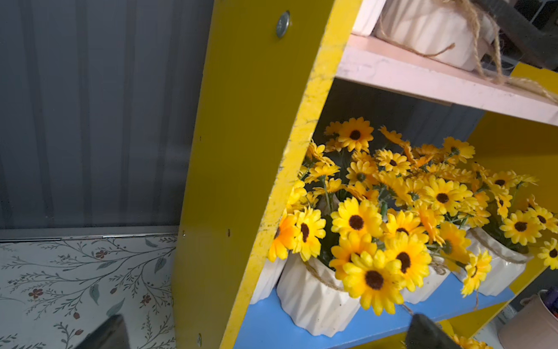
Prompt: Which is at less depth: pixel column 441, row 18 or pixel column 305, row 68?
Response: pixel column 305, row 68

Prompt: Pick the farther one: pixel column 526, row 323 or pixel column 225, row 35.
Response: pixel column 526, row 323

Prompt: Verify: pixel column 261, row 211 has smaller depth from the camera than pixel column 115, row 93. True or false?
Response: true

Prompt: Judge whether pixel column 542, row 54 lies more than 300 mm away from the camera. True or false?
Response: false

